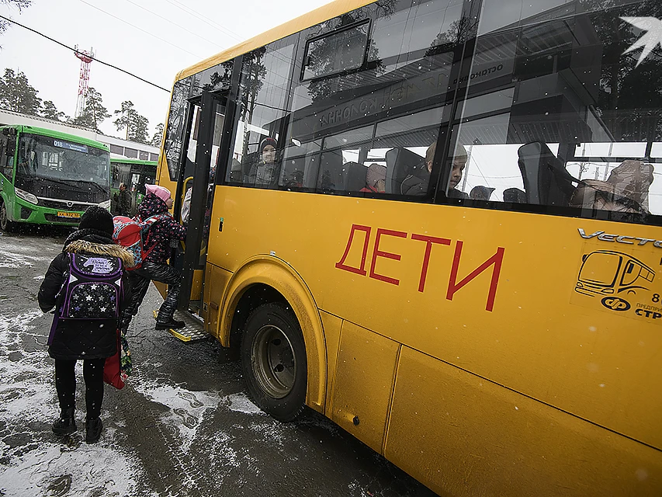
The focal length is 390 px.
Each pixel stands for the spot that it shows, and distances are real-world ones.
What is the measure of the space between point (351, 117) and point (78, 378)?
342 cm

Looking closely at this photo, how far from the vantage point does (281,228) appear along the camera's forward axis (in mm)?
3228

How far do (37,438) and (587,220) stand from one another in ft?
12.2

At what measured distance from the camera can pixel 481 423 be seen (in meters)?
2.01

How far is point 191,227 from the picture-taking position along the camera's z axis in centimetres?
419

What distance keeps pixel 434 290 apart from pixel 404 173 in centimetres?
77

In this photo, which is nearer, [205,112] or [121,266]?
[121,266]

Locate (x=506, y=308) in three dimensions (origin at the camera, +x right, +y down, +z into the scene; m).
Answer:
(0.86, 0.29, 1.94)

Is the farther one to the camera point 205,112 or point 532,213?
point 205,112

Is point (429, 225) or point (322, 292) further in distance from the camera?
point (322, 292)

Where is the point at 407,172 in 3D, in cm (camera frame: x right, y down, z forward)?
(48, -48, 246)

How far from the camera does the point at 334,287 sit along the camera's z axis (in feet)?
9.15

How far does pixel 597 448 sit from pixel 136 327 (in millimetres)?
5175

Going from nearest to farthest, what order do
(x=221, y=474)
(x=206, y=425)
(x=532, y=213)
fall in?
(x=532, y=213), (x=221, y=474), (x=206, y=425)

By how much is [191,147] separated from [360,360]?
3521mm

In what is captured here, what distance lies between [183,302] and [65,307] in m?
1.76

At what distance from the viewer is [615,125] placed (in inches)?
69.7

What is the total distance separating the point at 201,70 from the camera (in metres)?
4.52

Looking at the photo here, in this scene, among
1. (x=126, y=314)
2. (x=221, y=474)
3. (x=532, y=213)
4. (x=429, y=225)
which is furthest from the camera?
(x=126, y=314)

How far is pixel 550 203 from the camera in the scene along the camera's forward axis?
1.87m

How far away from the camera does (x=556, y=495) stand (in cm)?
176

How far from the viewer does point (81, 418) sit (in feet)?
10.2

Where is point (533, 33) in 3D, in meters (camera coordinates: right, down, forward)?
(1.03, -1.09, 2.02)
